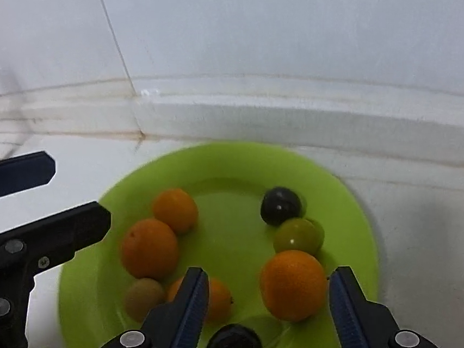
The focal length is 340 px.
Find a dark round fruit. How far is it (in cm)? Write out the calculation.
Location: (280, 206)
Opposite edges: (260, 213), (299, 196)
Span in the image = √((299 - 260)² + (213 - 196)²) = 43 px
True span ≈ 2.9 cm
Distance = focal length · true span / span in the image = 340 · 2.9 / 43 = 22.9 cm
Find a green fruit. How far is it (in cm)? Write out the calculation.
Location: (297, 236)
Opposite edges: (273, 233), (324, 237)
Span in the image = √((324 - 273)² + (237 - 233)²) = 51 px
True span ≈ 3.2 cm
Distance = focal length · true span / span in the image = 340 · 3.2 / 51 = 21.3 cm
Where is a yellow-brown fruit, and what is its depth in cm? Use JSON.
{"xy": [144, 299], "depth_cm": 18.3}
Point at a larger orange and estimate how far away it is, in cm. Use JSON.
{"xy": [292, 285], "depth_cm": 17.0}
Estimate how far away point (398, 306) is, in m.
0.191
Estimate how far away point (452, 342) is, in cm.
16.8
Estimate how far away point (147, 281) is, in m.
0.190
